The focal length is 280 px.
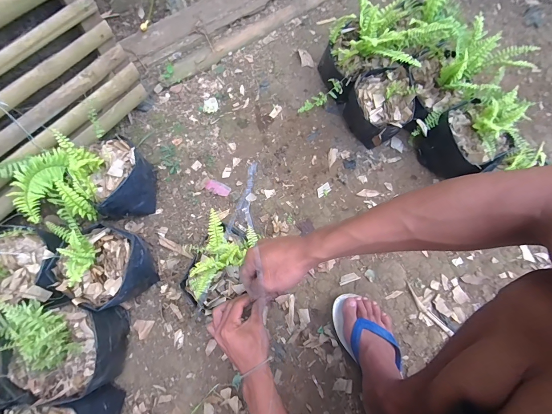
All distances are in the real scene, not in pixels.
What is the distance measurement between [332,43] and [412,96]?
0.771 ft

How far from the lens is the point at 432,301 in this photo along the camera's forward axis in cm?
63.1

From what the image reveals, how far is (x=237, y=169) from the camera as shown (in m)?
0.737

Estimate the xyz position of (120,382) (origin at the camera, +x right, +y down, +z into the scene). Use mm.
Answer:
(-315, 355, 576)

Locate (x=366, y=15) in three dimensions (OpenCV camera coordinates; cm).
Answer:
(19.8, -42.1, 62.6)

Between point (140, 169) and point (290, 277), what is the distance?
0.441 metres

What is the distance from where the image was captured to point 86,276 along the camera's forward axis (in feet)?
1.682

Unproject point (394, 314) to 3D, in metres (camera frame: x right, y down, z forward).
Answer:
(0.257, 0.234, 0.619)

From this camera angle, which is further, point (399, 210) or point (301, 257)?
point (301, 257)

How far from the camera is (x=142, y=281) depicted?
57.1 centimetres

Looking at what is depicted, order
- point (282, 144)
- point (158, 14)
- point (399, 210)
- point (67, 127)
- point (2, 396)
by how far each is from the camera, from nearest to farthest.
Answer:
point (399, 210) < point (2, 396) < point (67, 127) < point (282, 144) < point (158, 14)

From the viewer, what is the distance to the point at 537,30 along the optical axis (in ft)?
2.993

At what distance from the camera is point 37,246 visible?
547 mm

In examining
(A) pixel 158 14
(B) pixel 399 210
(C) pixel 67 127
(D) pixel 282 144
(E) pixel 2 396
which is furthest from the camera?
(A) pixel 158 14

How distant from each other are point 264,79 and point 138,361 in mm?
760

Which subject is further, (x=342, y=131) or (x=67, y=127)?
(x=342, y=131)

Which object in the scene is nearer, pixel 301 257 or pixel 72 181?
pixel 301 257

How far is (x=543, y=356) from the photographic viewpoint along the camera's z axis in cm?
22.7

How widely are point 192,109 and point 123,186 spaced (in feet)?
1.056

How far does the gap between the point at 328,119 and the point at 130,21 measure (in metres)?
0.673

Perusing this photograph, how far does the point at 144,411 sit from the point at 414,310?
0.599 metres

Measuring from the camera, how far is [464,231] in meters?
0.286

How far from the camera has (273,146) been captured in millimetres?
761
